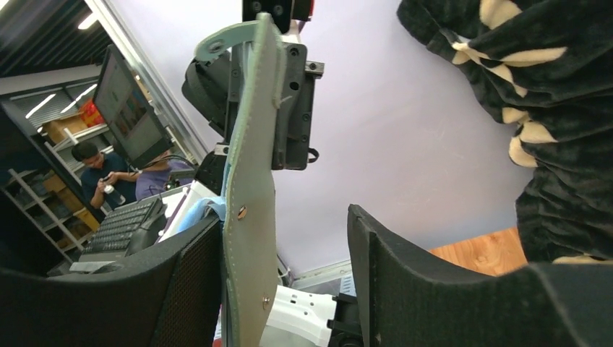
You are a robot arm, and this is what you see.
Farther one, pixel (144, 66) or pixel (586, 121)?

Of pixel (144, 66) and pixel (586, 121), the one farther from the camera is pixel (144, 66).

What depth does the camera see pixel (236, 79) at?

Relative to the camera, pixel (236, 79) sits at a depth of 25.1 centimeters.

Estimate the real-world distance between pixel (586, 121) and pixel (208, 319).

Straight-line distance, pixel (586, 121) to pixel (208, 319): 51.4 centimeters.

Distance, pixel (43, 177) to pixel (236, 79)?

The actual distance between pixel (43, 177) and pixel (236, 79) is close to 470.5 centimeters.

For the log: distance between pixel (237, 108) and pixel (144, 66)?

The distance from pixel (237, 108) to pixel (144, 66) is 54.5 centimeters.

Which one is closer up, pixel (237, 108) or pixel (208, 319)?

Of pixel (208, 319) and pixel (237, 108), the one nearer the lens is pixel (208, 319).

